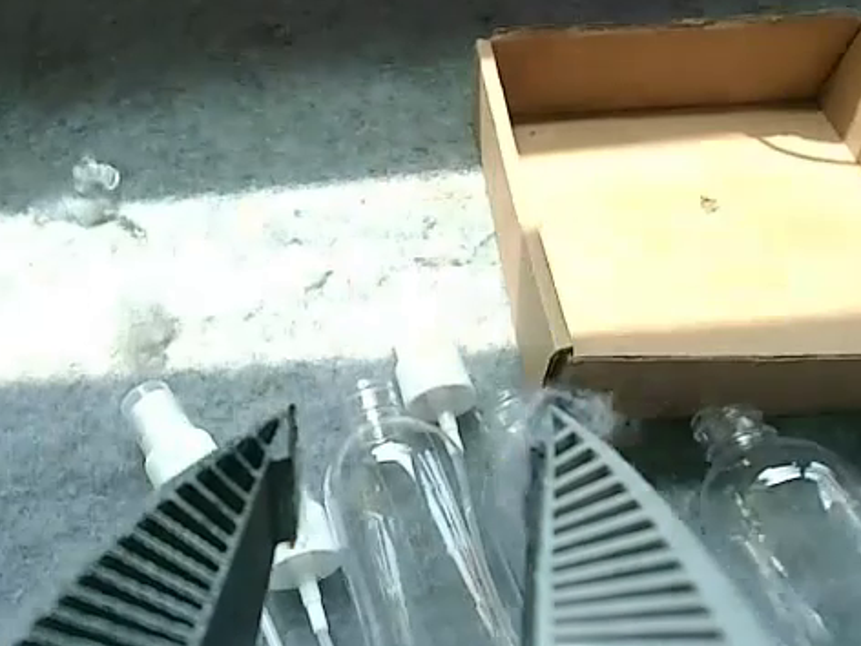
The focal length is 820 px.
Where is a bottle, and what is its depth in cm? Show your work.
Position in the image: (433, 615)
Opposite edges: (351, 586), (482, 553)
Span in pixels = sqrt((482 - 351)^2 + (586 - 553)^2) = 135 px
True span: about 3.9 cm
Distance from the camera = focal length * true span / span in pixels = 820 * 3.9 / 135 = 23.7 cm
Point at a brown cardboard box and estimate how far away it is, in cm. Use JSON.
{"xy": [695, 179], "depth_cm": 32.2}
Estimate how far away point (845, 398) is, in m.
0.25
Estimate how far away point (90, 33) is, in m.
0.41
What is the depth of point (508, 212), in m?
0.28
